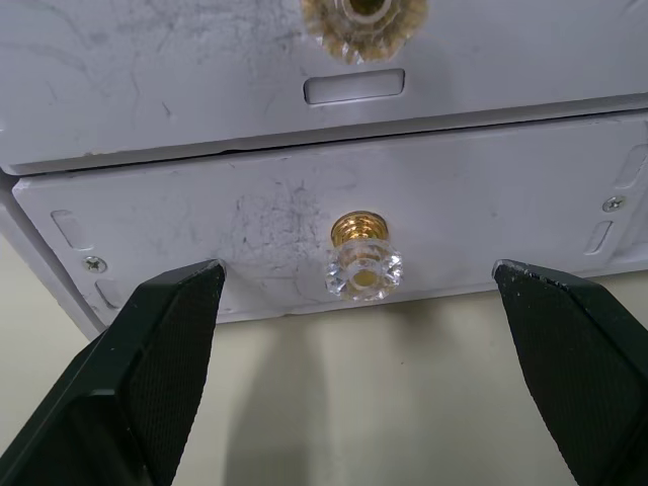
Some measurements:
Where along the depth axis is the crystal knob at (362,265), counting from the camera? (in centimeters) Somewhere near 8.4 cm.
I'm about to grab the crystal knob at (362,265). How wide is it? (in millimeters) Looks like 16 mm.
